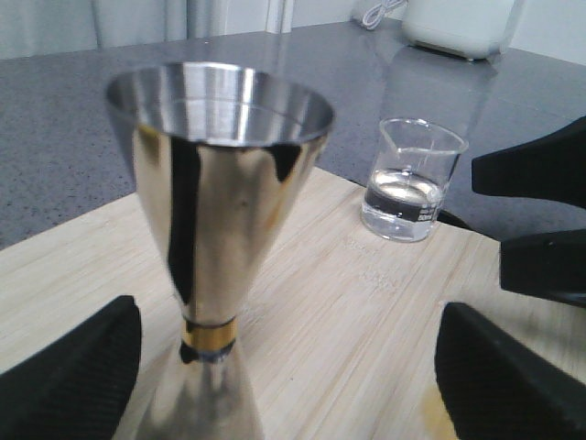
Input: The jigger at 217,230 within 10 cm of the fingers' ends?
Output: yes
